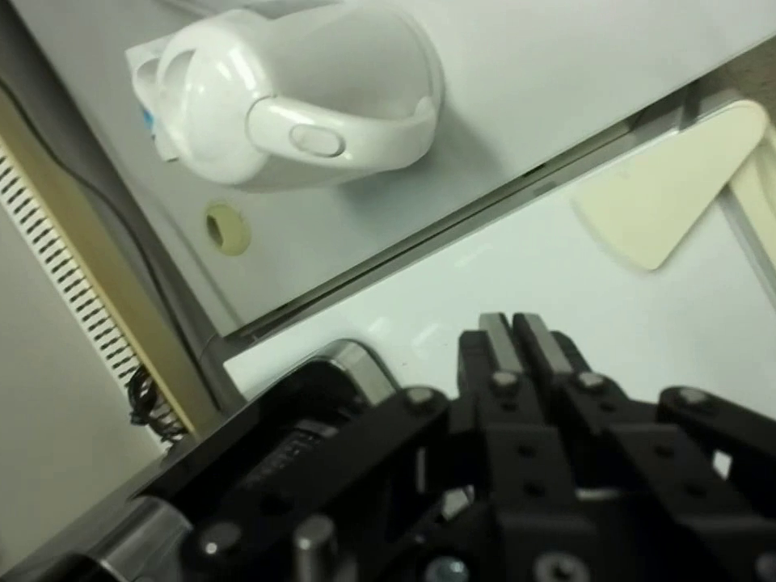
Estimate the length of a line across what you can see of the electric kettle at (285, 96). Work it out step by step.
True span ≈ 26.9 cm
Endpoints: (145, 110), (441, 82)
Span in the image = √((441 - 145)² + (110 - 82)²) = 297 px
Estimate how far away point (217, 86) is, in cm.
41.4
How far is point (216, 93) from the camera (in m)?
0.42
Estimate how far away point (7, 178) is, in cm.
65.4
